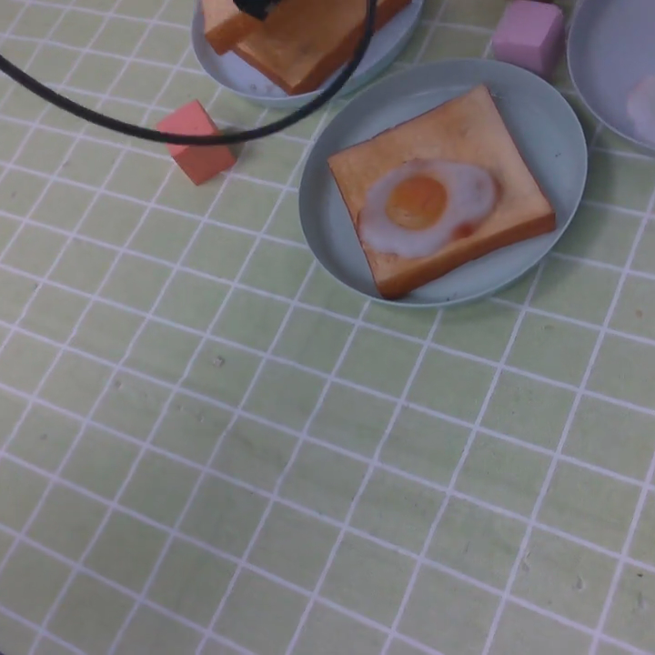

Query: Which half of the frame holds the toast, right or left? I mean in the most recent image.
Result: right
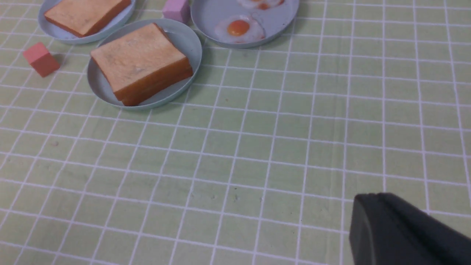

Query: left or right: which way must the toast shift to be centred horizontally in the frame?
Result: right
